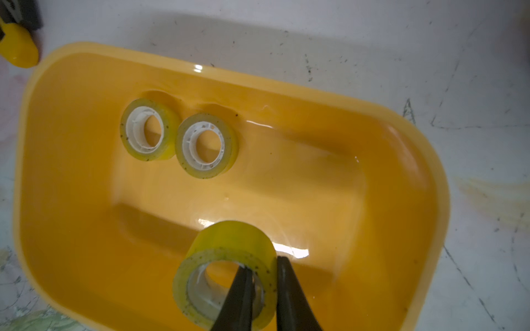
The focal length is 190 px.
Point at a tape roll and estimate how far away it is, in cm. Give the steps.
Location: (142, 108)
Edge pixels: (143, 160), (153, 101)
Size in pixels = √((153 − 143)² + (160 − 101)²) = 60 px
Actual size ≈ 4.7 cm
Depth = focal length × actual size / size in pixels = 190 × 4.7 / 60 = 14.9 cm
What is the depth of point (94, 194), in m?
0.166
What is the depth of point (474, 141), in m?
0.136
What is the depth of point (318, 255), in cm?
15.6
